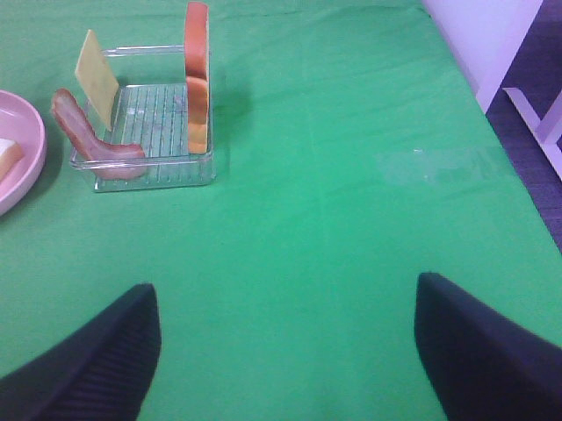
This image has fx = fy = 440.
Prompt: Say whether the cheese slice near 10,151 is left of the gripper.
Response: yes

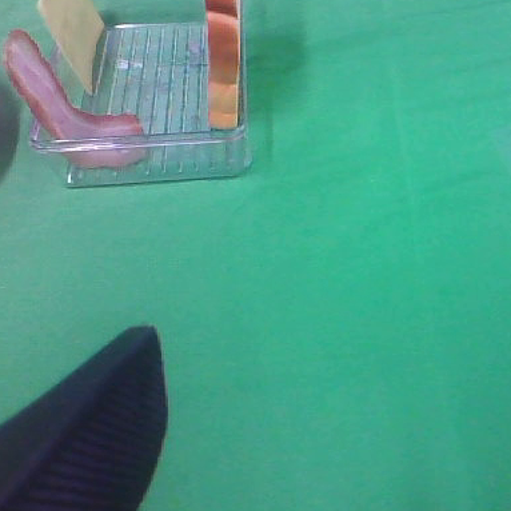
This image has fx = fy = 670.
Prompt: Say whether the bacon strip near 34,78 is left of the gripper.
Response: yes

